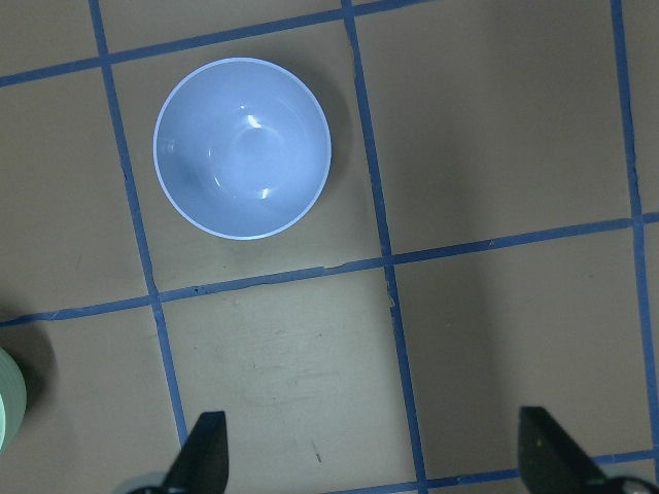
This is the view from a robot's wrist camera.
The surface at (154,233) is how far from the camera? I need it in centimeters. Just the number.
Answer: 48.1
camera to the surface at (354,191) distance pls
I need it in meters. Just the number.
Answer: 0.468
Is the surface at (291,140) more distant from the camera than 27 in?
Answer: No
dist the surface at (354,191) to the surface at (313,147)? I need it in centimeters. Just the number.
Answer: 6.8
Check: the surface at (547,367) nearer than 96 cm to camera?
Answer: Yes
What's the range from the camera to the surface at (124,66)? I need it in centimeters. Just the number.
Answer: 46.3
